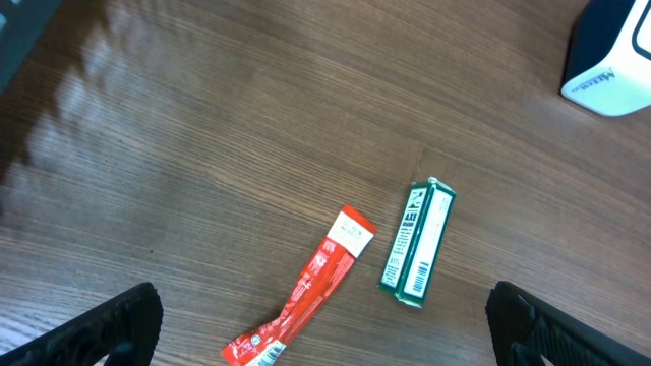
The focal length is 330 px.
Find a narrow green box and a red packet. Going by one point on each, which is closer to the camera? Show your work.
Narrow green box: pixel (428, 207), depth ≈ 26.3 cm
Red packet: pixel (254, 350), depth ≈ 23.8 cm
Compare the depths: 23.8 < 26.3
Answer: red packet
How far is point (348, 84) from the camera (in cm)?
29.1
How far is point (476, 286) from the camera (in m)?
0.30
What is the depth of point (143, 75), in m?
0.25
